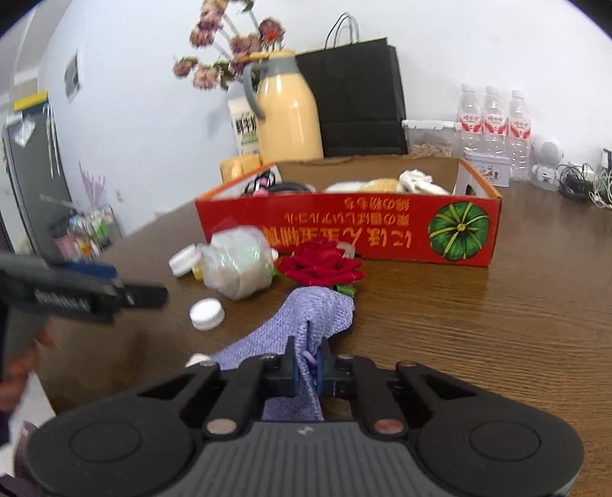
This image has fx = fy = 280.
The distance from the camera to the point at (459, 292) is 21.9 centimeters.
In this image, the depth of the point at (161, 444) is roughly 4.5 centimeters.
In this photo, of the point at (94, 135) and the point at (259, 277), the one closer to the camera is the point at (259, 277).
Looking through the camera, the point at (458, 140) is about 50.8 centimeters away.
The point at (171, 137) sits 101.2 centimeters from the camera.
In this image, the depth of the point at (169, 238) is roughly 43.6 centimeters.
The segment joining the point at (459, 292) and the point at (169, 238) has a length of 42.9 centimeters.
